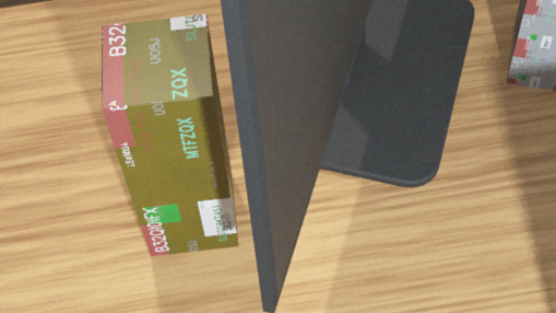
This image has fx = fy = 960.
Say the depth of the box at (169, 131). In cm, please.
64.3
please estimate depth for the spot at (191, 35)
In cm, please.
64.4
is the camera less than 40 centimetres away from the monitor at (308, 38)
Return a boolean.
false
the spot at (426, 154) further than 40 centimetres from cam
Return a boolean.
true
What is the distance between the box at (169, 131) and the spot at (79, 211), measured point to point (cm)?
20.4
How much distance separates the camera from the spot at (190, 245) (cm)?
77.6
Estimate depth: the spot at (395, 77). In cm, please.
86.2
